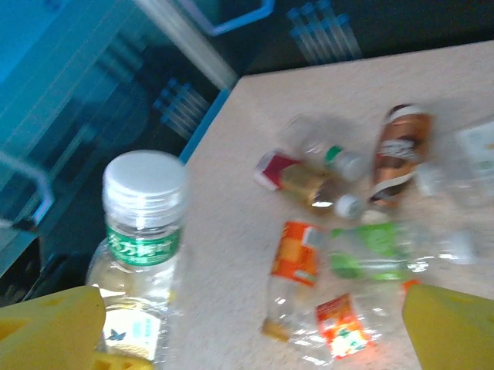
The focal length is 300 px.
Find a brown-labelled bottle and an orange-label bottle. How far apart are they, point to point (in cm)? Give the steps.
Brown-labelled bottle: pixel (402, 148), depth ≈ 36.9 cm
Orange-label bottle: pixel (296, 260), depth ≈ 38.3 cm
Offset in the image plane ≈ 19.1 cm
Depth offset = 38.3 − 36.9 = 1.4 cm
Straight-line distance = √(offset in the image plane² + depth offset²) = √(19.1² + 1.4²) = 19.2 cm
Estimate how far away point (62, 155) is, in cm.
69.1
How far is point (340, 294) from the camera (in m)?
0.381
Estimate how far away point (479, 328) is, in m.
0.065
